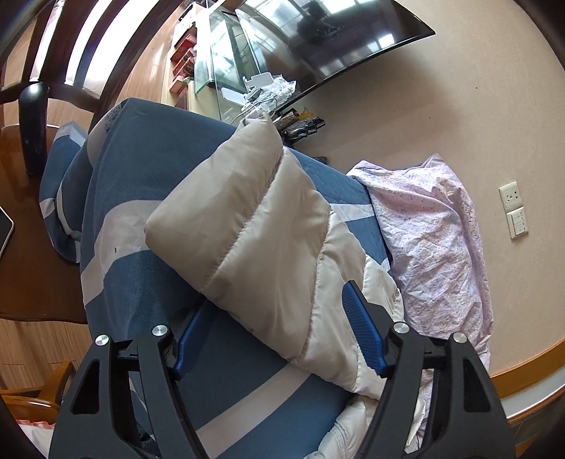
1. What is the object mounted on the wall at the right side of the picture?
It is a white electrical outlet or switch plate.
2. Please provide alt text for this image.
A robot gripper is positioned above a bed with a striped blue and white sheet and a bundled cream quilted cover, in a room with a wooden chair and a television.
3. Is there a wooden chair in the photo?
Yes, a wooden chair is partly visible.
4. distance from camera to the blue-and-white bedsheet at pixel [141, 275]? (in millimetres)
Roughly 90mm.
